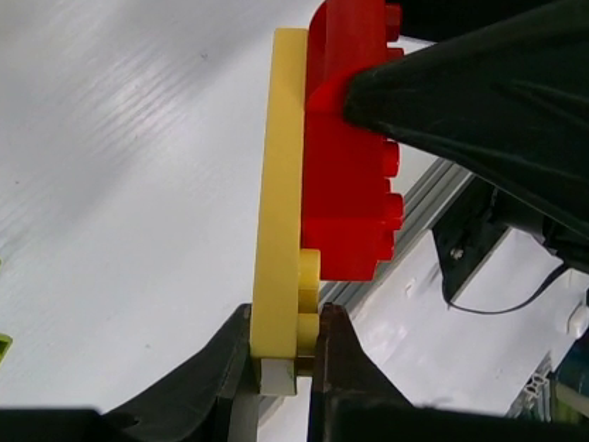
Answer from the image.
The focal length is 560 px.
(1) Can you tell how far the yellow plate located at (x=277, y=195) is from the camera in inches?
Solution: 5.0
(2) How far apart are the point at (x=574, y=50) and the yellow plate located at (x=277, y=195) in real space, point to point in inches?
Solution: 2.6
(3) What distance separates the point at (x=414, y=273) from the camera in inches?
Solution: 18.8
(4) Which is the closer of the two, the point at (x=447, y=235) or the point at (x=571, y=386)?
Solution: point at (x=447, y=235)
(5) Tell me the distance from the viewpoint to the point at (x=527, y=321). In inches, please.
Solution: 29.4
